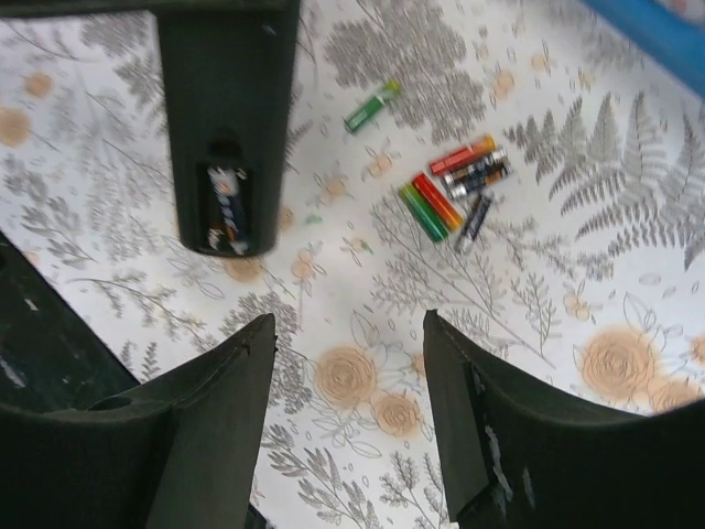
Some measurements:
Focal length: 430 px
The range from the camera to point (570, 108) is 0.277 m.
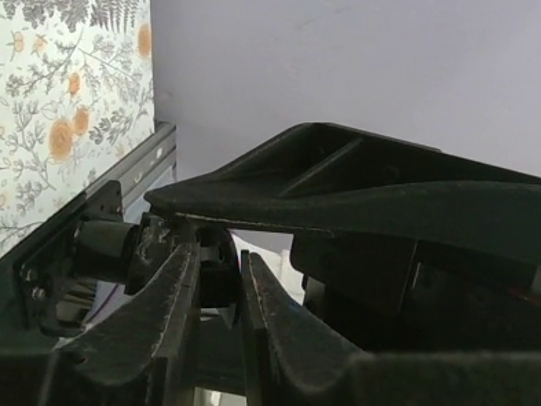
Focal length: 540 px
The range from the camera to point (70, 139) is 0.503 m.
